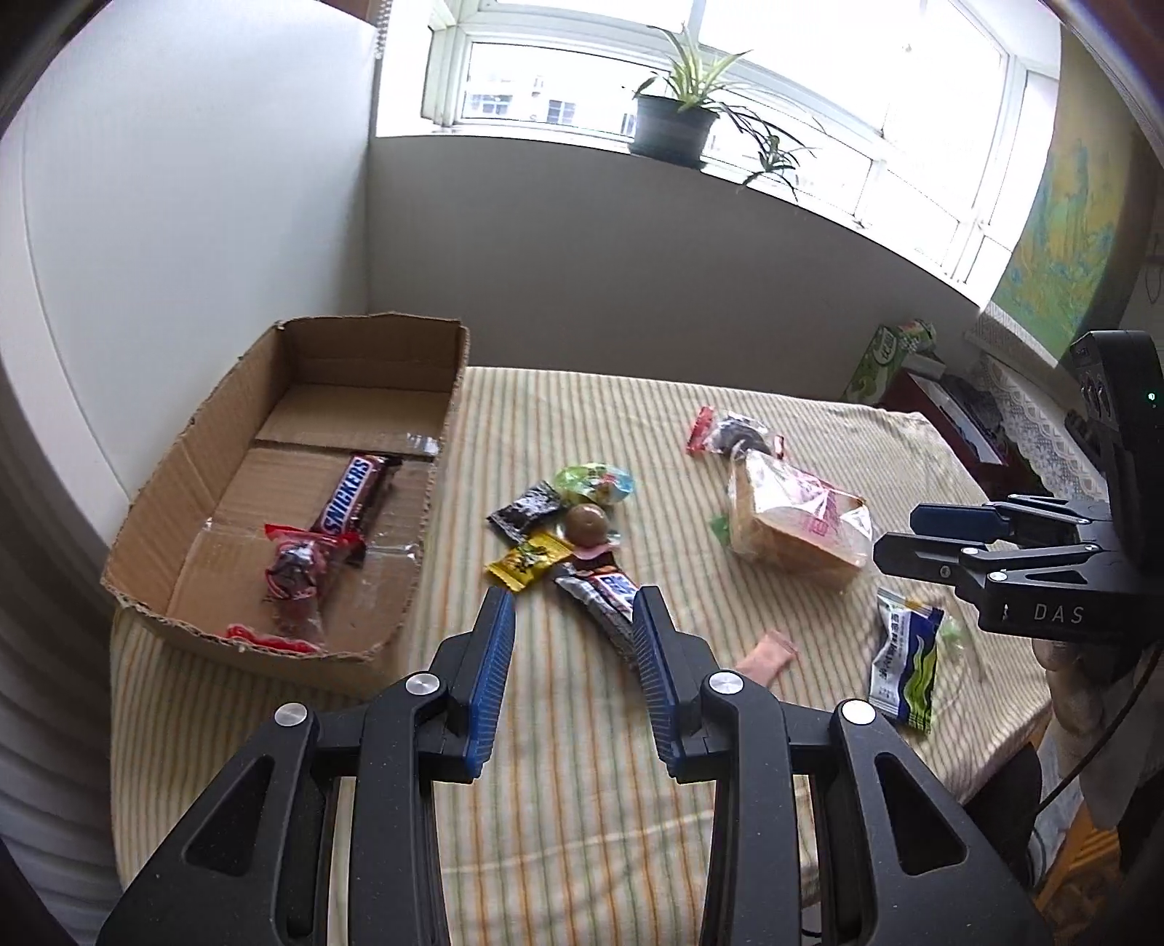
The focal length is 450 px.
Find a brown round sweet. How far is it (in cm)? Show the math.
Pixel: (588, 527)
Opposite edges: (564, 525), (608, 525)
Apparent size = 608 - 564 = 44 px
Real size: about 2.6 cm
Distance from the camera = focal length * real size / apparent size = 450 * 2.6 / 44 = 26.6 cm
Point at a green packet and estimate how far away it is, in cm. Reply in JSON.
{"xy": [907, 658], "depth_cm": 21.8}
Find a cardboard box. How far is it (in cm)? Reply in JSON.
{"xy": [317, 392], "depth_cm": 32.0}
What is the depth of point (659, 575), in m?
0.263
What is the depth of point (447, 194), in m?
0.593
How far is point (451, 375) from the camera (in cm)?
33.7
